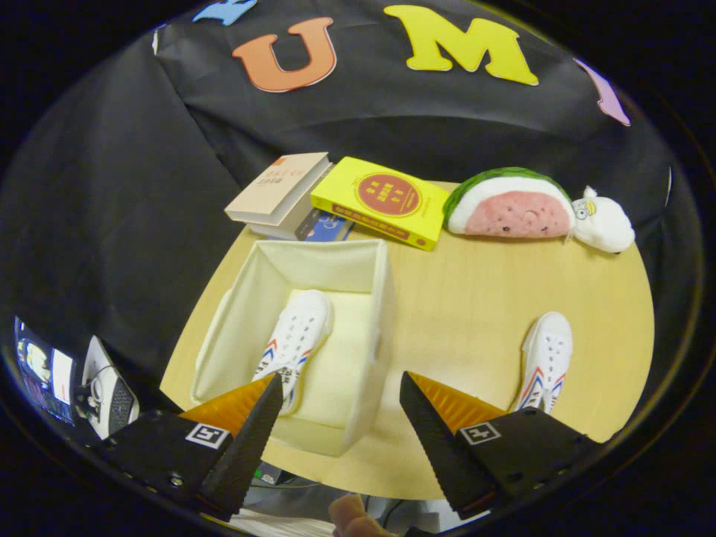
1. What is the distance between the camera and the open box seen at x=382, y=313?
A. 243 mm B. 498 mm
A. 243 mm
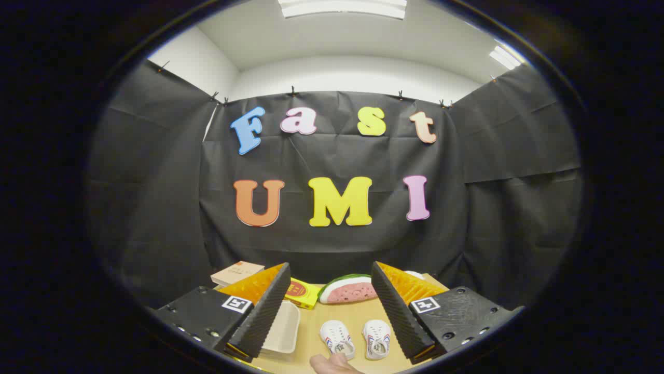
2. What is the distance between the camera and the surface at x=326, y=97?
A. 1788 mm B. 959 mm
B. 959 mm
